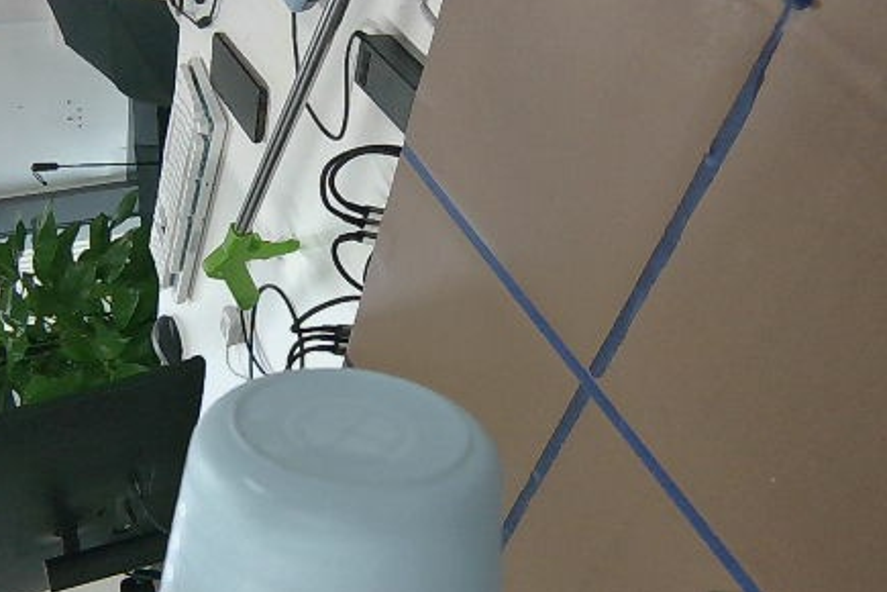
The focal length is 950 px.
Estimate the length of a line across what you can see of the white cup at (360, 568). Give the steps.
Actual size ~ 5.8 cm
Edges: (166, 568), (498, 568)
Size in the image = 498 - 166 = 332 px
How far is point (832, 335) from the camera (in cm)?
41.4
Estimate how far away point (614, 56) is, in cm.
49.8
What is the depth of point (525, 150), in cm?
58.0
